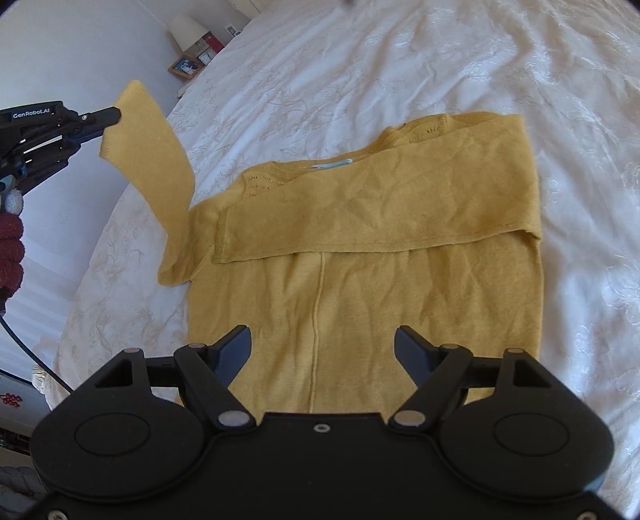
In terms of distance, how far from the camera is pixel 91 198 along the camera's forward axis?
3.648ft

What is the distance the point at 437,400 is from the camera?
0.203 feet

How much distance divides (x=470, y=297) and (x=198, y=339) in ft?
1.013

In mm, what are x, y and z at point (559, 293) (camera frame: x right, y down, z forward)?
(176, 25, 169)

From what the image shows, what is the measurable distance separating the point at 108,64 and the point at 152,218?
1.421 metres

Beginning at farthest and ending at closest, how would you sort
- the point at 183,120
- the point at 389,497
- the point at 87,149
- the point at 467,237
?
the point at 87,149, the point at 183,120, the point at 467,237, the point at 389,497

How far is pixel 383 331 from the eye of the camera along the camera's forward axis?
23.2cm

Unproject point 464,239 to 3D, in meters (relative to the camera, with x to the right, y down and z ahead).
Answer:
(0.117, -0.017, 0.228)

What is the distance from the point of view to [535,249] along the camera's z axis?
0.632ft

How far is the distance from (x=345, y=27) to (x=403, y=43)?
25.3 cm

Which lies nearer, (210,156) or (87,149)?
(210,156)

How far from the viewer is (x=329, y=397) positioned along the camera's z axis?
0.766 ft

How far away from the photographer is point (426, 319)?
0.723 feet

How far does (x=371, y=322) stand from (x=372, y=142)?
217 mm

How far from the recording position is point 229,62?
795 millimetres

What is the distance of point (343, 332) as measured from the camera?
25.2 cm

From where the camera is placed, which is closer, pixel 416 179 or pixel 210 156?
pixel 416 179

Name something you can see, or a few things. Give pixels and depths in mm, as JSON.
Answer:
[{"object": "white bedspread", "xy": [440, 60], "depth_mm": 330}, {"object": "neck label", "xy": [333, 165], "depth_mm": 347}, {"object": "yellow sweater", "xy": [360, 300], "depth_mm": 256}]
